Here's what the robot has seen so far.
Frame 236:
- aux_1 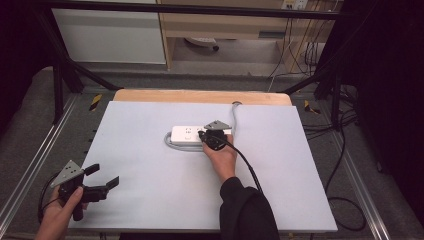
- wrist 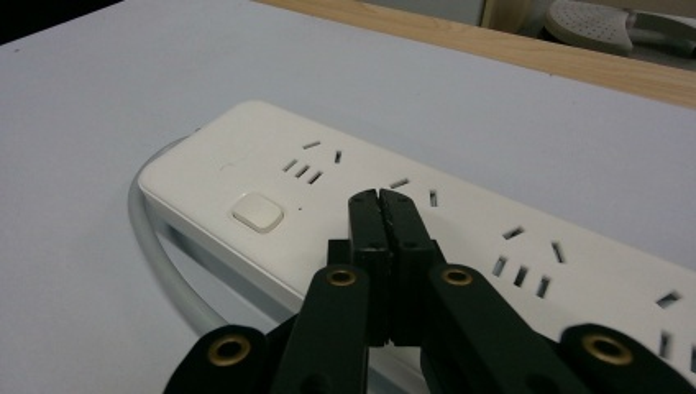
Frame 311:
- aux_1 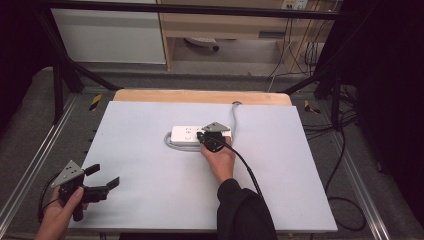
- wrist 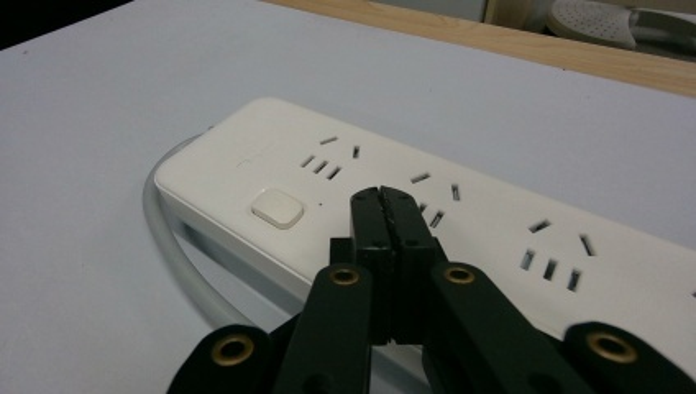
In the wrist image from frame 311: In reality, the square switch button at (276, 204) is 0.012m wide.
